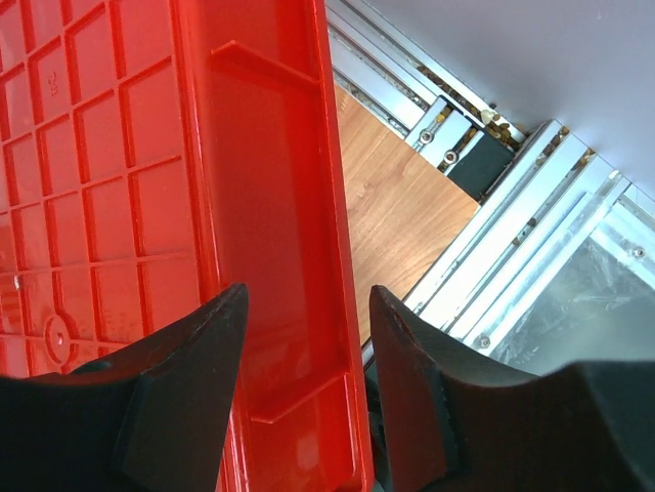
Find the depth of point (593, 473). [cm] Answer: 3.3
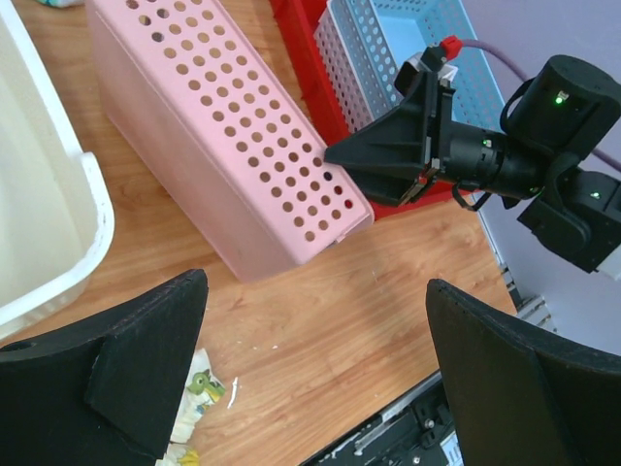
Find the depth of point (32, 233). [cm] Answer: 37.7
